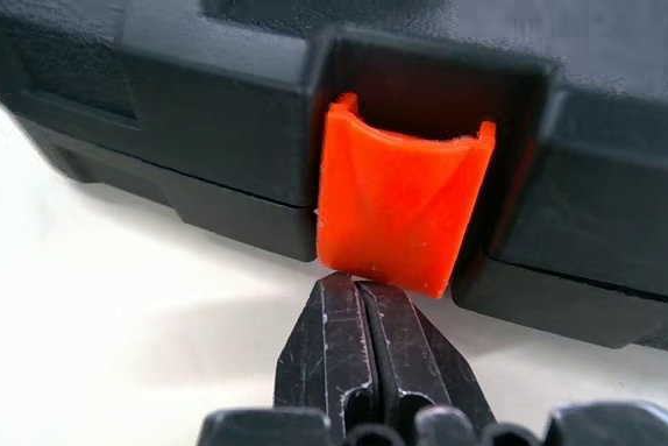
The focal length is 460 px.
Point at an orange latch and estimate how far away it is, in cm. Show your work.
Position in the image: (402, 193)
Endpoints: (319, 180), (473, 211)
Apparent span = √((473 − 319)² + (211 − 180)²) = 157 px
Real span ≈ 2.7 cm
Distance from the camera = focal length × real span ÷ apparent span = 460 × 2.7 ÷ 157 = 7.9 cm
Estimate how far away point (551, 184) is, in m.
0.066
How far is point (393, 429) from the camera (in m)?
0.061
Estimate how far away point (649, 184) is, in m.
0.063
